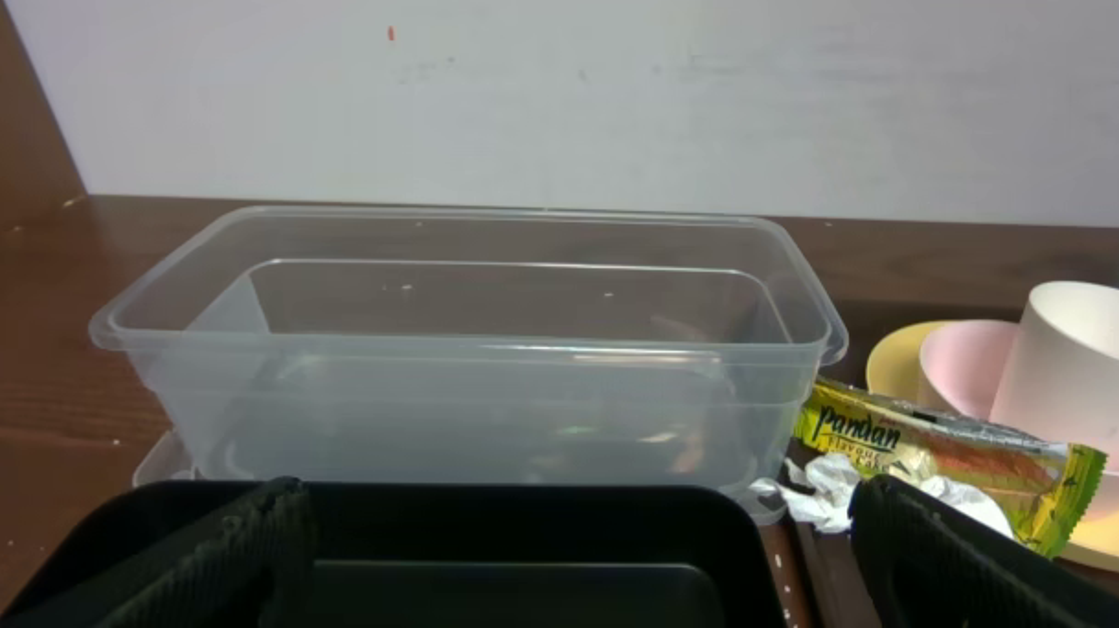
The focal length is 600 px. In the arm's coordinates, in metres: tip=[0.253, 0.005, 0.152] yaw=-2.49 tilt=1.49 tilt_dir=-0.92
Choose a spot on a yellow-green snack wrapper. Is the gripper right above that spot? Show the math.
Yellow-green snack wrapper: pixel (901, 441)
Spot straight below the gripper: below the picture
Error right in the picture ~ 0.155 m
Error up in the picture ~ 0.140 m
Picture right, in the arm's axes = (cos(yaw), sin(yaw)) = (cos(-2.49), sin(-2.49)) = (-0.795, -0.606)
Picture up, in the arm's axes = (-sin(yaw), cos(yaw)) = (0.606, -0.795)
Move = error right * picture right + error up * picture up = 0.155 * (-0.795, -0.606) + 0.140 * (0.606, -0.795) = (-0.038, -0.205) m
New position = tip + move = (0.253, 0.005) + (-0.038, -0.205) = (0.215, -0.200) m
Distance to move = sqrt((-0.038)**2 + (-0.205)**2) = 0.208 m
Lined up (within 0.02 m)? 0.208 >= 0.02, so no
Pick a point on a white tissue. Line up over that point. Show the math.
White tissue: pixel (831, 478)
Spot straight below the gripper: below the picture
Error right in the picture ~ 0.119 m
Error up in the picture ~ 0.127 m
Picture right, in the arm's axes = (cos(yaw), sin(yaw)) = (cos(-2.49), sin(-2.49)) = (-0.795, -0.606)
Picture up, in the arm's axes = (-sin(yaw), cos(yaw)) = (0.606, -0.795)
Move = error right * picture right + error up * picture up = 0.119 * (-0.795, -0.606) + 0.127 * (0.606, -0.795) = (-0.018, -0.173) m
New position = tip + move = (0.253, 0.005) + (-0.018, -0.173) = (0.235, -0.168) m
Distance to move = sqrt((-0.018)**2 + (-0.173)**2) = 0.174 m
Lined up before the move (within 0.02 m)? 0.174 >= 0.02, so no
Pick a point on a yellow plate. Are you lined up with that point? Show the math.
Yellow plate: pixel (1118, 542)
Spot straight below the gripper: below the picture
Error right in the picture ~ 0.250 m
Error up in the picture ~ 0.110 m
Picture right, in the arm's axes = (cos(yaw), sin(yaw)) = (cos(-2.49), sin(-2.49)) = (-0.795, -0.606)
Picture up, in the arm's axes = (-sin(yaw), cos(yaw)) = (0.606, -0.795)
Move = error right * picture right + error up * picture up = 0.250 * (-0.795, -0.606) + 0.110 * (0.606, -0.795) = (-0.132, -0.239) m
New position = tip + move = (0.253, 0.005) + (-0.132, -0.239) = (0.121, -0.234) m
Distance to move = sqrt((-0.132)**2 + (-0.239)**2) = 0.273 m
Lined up (within 0.02 m)? 0.273 >= 0.02, so no
